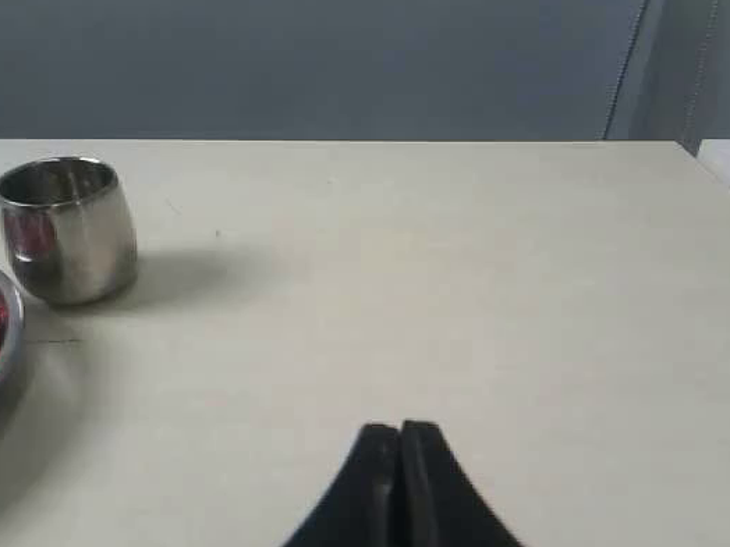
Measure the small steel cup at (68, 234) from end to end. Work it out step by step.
True span ~ 9.4 cm
Edge pixels: (52, 158), (84, 304)
Apparent span = sqrt((84 - 52)**2 + (304 - 158)**2) = 149 px
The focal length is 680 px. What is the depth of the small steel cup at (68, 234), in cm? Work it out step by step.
Distance from the camera = focal length * true span / apparent span = 680 * 9.4 / 149 = 42.9 cm
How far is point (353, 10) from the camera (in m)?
0.763
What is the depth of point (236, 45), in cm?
76.5
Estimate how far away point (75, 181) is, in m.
0.444
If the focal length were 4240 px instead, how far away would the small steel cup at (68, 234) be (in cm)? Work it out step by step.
Distance from the camera = focal length * true span / apparent span = 4240 * 9.4 / 149 = 267.5 cm
